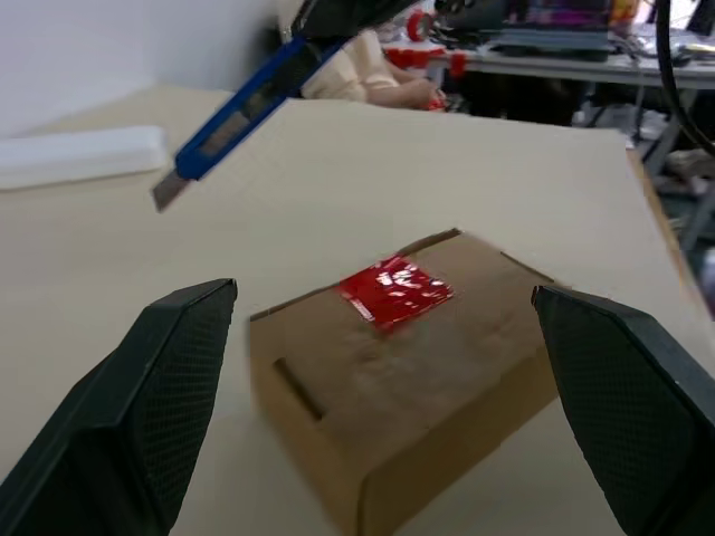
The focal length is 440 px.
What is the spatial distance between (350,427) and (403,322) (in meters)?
0.06

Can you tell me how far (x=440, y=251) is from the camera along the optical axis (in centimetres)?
23.3

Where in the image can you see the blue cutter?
(230, 123)

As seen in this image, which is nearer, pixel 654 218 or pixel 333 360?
pixel 333 360

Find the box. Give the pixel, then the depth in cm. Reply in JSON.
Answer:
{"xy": [413, 369], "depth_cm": 16.6}

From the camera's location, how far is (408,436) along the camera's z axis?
140 mm

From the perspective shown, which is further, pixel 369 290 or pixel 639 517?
pixel 369 290

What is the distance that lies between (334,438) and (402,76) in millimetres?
1024

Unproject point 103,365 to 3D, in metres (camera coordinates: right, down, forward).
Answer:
(-0.039, 0.015, 0.067)

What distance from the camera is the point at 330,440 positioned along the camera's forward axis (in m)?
0.14

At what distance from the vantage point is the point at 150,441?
6.2cm

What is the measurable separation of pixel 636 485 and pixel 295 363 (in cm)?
12.3

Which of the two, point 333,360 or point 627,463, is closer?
point 627,463

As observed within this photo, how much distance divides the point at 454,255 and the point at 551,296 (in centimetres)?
13.5

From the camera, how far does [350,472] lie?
134 mm

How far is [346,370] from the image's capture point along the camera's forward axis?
0.17 meters

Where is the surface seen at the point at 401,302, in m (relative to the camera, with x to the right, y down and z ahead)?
(0.020, 0.015, 0.198)

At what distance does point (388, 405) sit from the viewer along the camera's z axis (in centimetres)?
15.1

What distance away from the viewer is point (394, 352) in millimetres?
174
